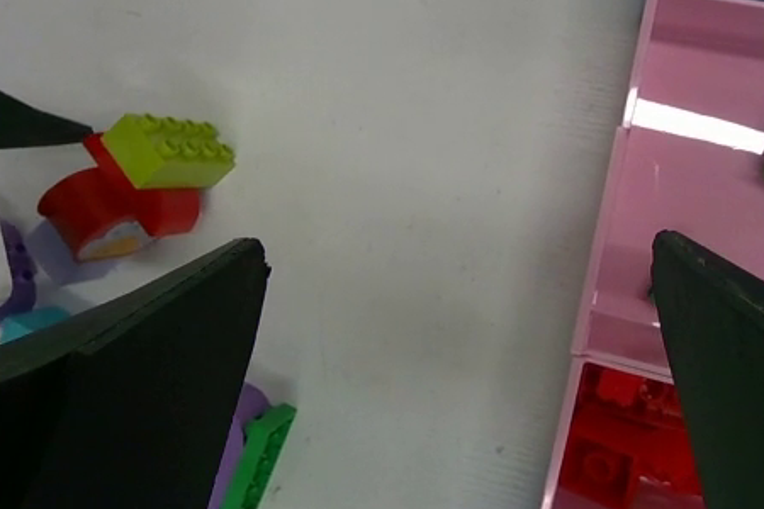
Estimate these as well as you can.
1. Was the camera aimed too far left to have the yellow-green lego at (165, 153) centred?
no
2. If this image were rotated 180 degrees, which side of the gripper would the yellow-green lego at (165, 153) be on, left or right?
right
